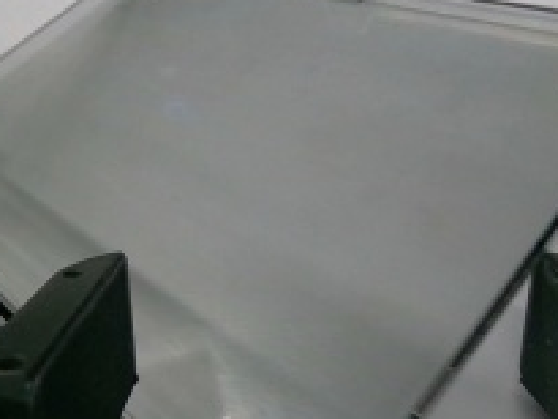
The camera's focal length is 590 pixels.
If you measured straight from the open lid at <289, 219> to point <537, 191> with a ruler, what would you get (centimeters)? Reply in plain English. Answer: The direct distance between the open lid at <289, 219> and point <537, 191> works out to 5.7 cm.
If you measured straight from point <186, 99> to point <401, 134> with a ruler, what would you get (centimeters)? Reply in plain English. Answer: The direct distance between point <186, 99> and point <401, 134> works out to 7.5 cm.
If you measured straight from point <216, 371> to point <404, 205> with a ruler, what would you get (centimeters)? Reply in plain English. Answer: The direct distance between point <216, 371> and point <404, 205> works out to 5.8 cm.
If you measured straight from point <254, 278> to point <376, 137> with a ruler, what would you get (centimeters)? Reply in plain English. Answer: The direct distance between point <254, 278> and point <376, 137> works out to 4.6 cm.
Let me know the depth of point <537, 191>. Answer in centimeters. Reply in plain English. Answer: Measured from the camera, point <537, 191> is 12.1 cm away.
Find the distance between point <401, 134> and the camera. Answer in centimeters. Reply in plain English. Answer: The camera sees point <401, 134> at a depth of 14.3 cm.
